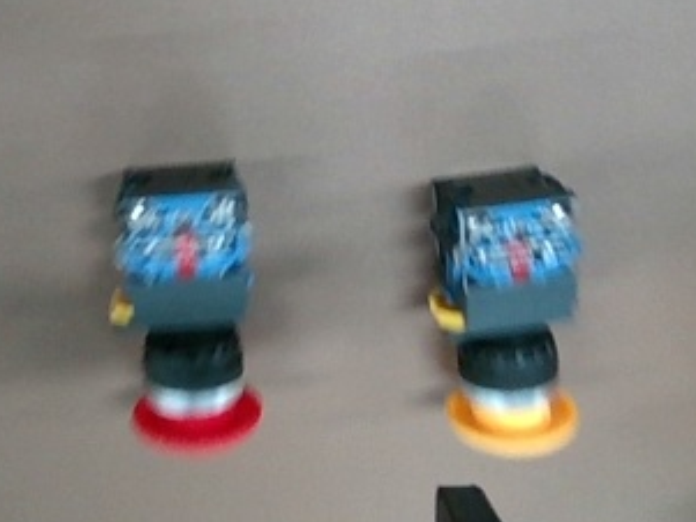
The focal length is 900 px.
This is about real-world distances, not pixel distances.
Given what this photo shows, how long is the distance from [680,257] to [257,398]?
0.140 metres

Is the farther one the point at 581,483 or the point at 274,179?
the point at 581,483

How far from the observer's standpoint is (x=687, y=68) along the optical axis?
0.270m

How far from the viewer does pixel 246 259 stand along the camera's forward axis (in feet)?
0.800

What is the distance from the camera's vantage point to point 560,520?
33.3 cm

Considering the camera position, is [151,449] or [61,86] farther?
[151,449]

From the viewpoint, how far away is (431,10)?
249 millimetres

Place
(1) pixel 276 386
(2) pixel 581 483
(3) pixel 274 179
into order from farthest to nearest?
(2) pixel 581 483
(1) pixel 276 386
(3) pixel 274 179

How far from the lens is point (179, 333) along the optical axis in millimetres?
250

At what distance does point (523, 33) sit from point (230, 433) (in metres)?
0.140

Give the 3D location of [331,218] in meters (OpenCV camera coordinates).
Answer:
(-0.005, -0.013, 0.270)

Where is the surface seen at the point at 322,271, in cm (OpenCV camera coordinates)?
(-0.8, 0.3, 27.7)

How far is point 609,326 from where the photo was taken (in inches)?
11.92

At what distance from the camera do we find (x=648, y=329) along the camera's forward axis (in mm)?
306

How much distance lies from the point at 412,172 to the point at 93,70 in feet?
0.319

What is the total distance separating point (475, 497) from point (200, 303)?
11.3 cm

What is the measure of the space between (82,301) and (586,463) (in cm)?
17.9

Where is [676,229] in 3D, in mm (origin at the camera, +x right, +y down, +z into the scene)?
(101, -10, 292)

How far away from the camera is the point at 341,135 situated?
0.851 feet

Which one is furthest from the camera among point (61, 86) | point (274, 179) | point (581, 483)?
point (581, 483)

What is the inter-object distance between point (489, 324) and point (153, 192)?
0.101m

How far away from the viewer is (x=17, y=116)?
239mm

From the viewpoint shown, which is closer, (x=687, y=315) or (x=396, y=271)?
(x=396, y=271)
